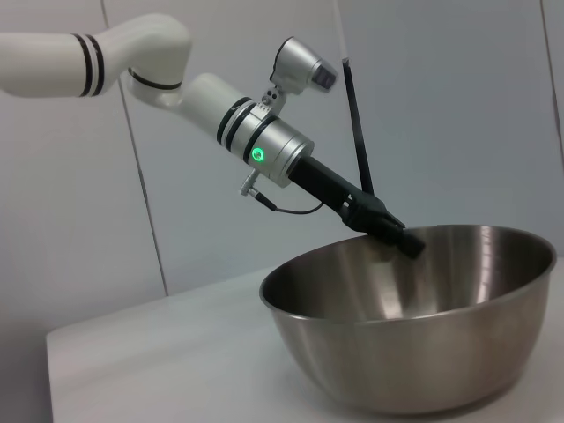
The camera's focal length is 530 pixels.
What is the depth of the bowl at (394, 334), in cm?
37.2
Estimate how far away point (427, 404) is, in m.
0.364
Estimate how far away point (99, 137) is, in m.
0.811
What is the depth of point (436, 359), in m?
0.345
